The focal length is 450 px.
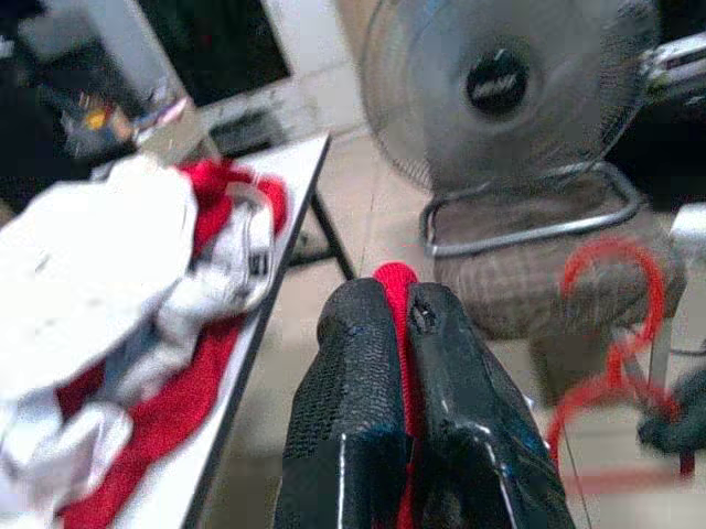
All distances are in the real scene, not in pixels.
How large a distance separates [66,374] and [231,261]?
0.221 metres

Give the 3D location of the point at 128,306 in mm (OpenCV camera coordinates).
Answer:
(-204, 35, 396)

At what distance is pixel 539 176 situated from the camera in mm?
942

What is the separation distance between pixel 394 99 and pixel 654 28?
43.0 cm

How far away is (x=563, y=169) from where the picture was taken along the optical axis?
92.0cm

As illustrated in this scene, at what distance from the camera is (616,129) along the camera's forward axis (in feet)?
2.731

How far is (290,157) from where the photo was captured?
0.819 m

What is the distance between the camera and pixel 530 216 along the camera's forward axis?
96.8cm

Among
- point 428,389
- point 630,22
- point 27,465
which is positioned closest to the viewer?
point 428,389

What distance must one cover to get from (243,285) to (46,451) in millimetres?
218

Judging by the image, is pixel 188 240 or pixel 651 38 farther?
pixel 651 38

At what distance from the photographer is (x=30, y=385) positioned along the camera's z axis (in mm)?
339

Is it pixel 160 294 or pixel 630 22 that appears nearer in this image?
pixel 160 294

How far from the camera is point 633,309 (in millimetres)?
828

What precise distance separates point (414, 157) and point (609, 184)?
433 millimetres

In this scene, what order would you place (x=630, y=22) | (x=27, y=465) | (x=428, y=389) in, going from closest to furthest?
(x=428, y=389) → (x=27, y=465) → (x=630, y=22)

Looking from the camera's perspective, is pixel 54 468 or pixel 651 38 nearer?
pixel 54 468

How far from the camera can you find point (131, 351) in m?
0.424

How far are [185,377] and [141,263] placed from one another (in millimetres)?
115

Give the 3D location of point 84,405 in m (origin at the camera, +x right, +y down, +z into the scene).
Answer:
(-0.237, 0.118, 0.387)

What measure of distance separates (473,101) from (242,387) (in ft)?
2.067

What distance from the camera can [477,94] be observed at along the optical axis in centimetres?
78.4

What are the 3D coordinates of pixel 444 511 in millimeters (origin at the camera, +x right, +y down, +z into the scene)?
(11, 31, 58)
